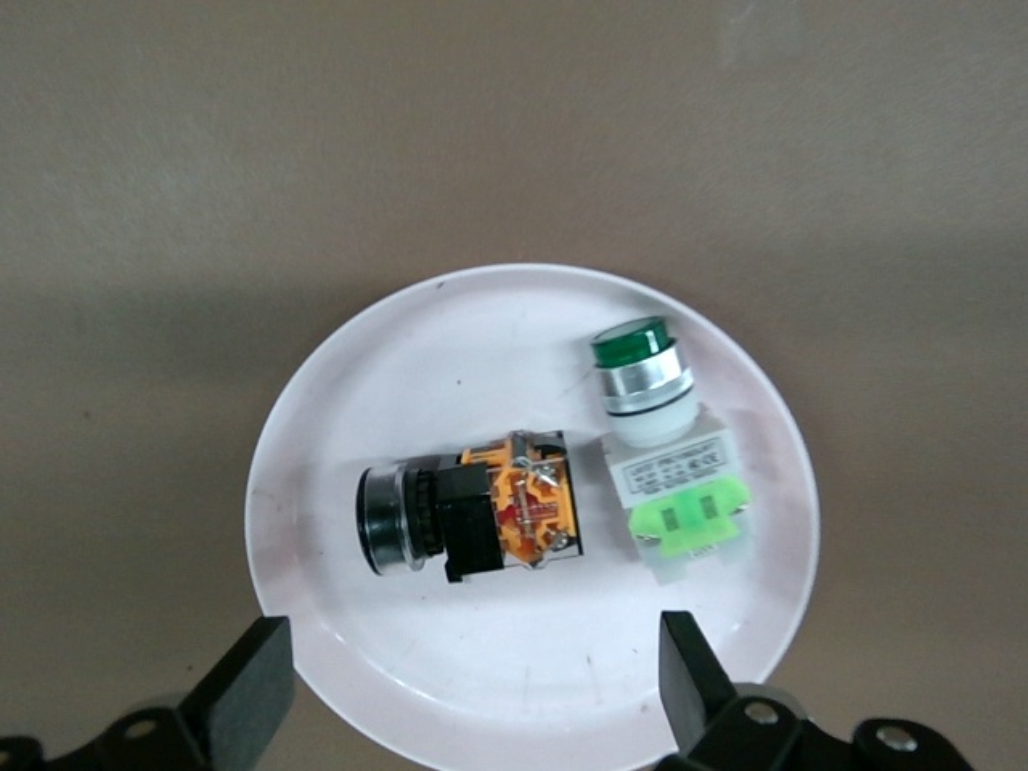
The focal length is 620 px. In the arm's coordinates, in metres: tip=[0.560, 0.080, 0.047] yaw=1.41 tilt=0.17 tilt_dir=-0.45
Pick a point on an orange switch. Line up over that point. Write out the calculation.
Orange switch: pixel (482, 514)
Where the gripper would land: (489, 572)
Gap right in the picture ≈ -0.001 m
Gap up in the picture ≈ 0.019 m
Picture right, in the arm's axes = (cos(yaw), sin(yaw)) = (cos(1.41), sin(1.41)) = (0.160, 0.987)
Picture up, in the arm's axes = (-sin(yaw), cos(yaw)) = (-0.987, 0.160)
Move = gap right × picture right + gap up × picture up = -0.001 × (0.160, 0.987) + 0.019 × (-0.987, 0.160) = (-0.019, 0.002) m
Goal = tip + move = (0.560, 0.080) + (-0.019, 0.002) = (0.541, 0.082) m
Length of the move = √((-0.019)² + 0.002²) = 0.019 m
Already lined up (within 0.02 m)? 0.019 < 0.02, so yes
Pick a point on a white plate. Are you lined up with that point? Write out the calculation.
White plate: pixel (402, 352)
Where the gripper would land: (489, 572)
Gap right in the picture ≈ -0.029 m
Gap up in the picture ≈ 0.064 m
Picture right, in the arm's axes = (cos(yaw), sin(yaw)) = (cos(1.41), sin(1.41)) = (0.160, 0.987)
Picture up, in the arm's axes = (-sin(yaw), cos(yaw)) = (-0.987, 0.160)
Move = gap right × picture right + gap up × picture up = -0.029 × (0.160, 0.987) + 0.064 × (-0.987, 0.160) = (-0.068, -0.018) m
Goal = tip + move = (0.560, 0.080) + (-0.068, -0.018) = (0.492, 0.062) m
Length of the move = √((-0.068)² + (-0.018)²) = 0.070 m
Lined up (within 0.02 m)? 0.070 ≥ 0.02, so no
